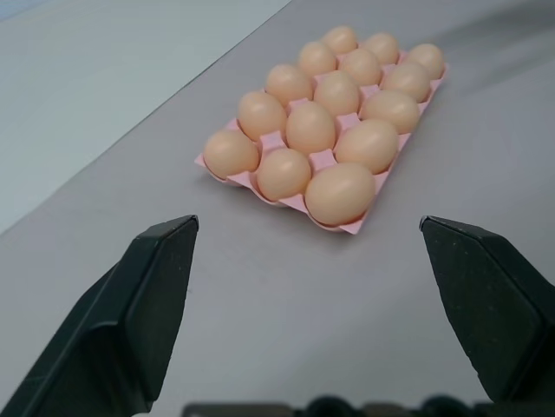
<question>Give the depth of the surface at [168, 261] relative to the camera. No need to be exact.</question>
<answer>About 0.08 m.</answer>
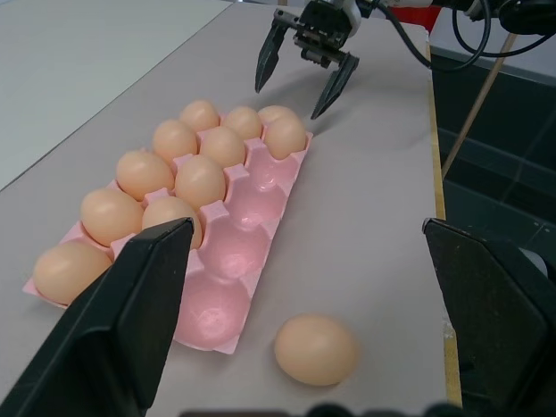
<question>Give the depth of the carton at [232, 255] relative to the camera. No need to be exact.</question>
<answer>About 0.25 m.</answer>
